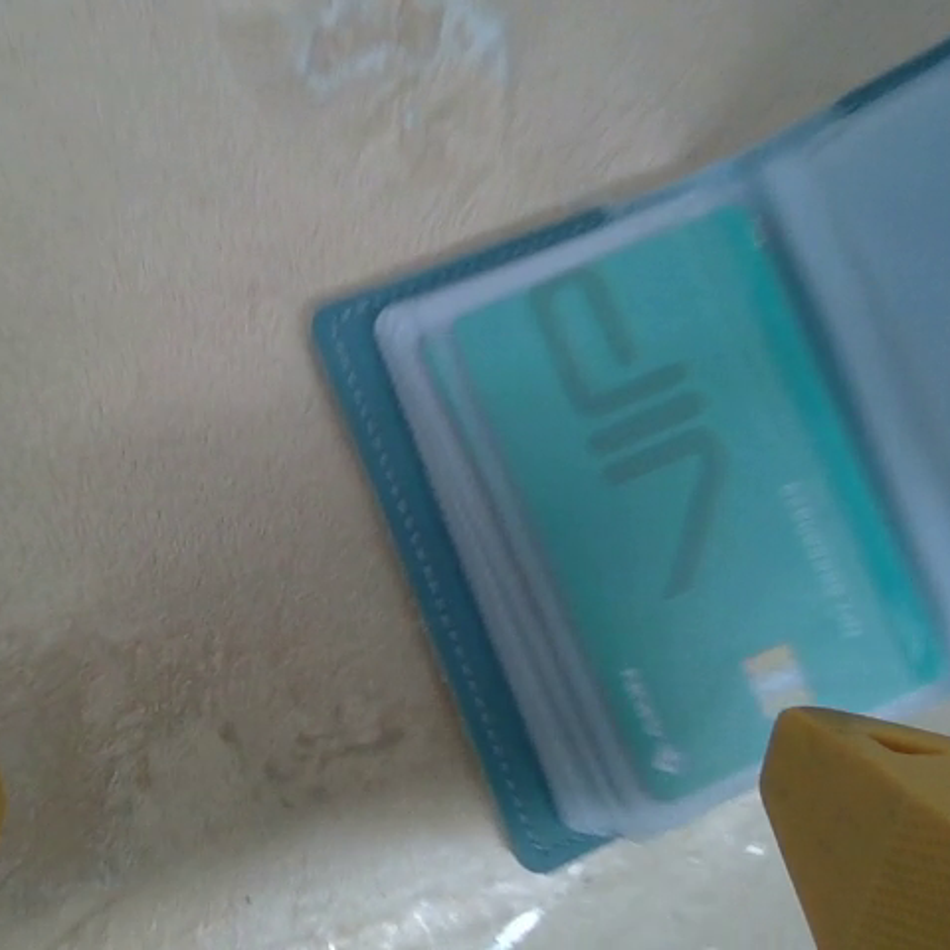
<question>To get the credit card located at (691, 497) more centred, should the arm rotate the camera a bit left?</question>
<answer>No</answer>
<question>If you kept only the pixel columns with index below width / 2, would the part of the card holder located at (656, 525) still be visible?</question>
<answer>No</answer>
